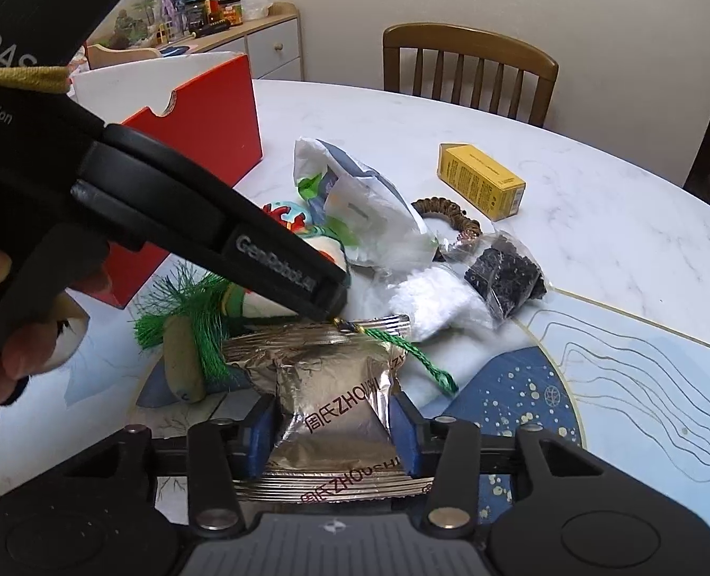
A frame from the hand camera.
Can you estimate how far the spot at pixel (600, 338) is from the spot at pixel (448, 1)? Answer in mm. -> 1024 mm
Point to the silver foil snack packet. -> (332, 405)
From where this photo was taken, how far away is the spot at pixel (444, 372)? Answer in mm. -> 199 mm
